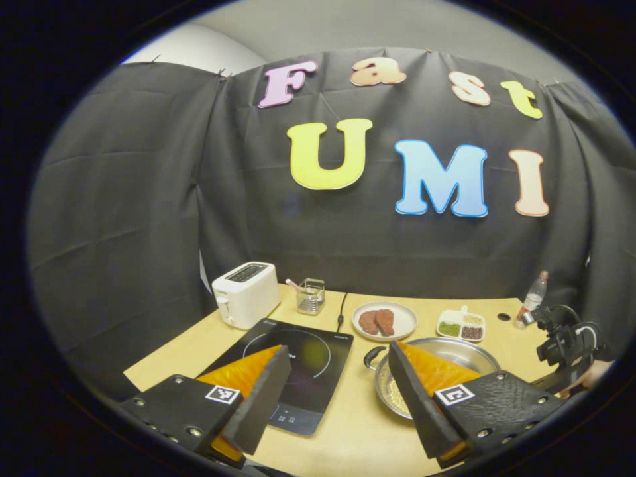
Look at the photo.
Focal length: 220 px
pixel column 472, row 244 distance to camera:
68 centimeters
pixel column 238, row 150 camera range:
91 centimeters
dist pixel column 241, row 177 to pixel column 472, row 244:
107 centimeters
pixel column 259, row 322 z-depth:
60 centimeters
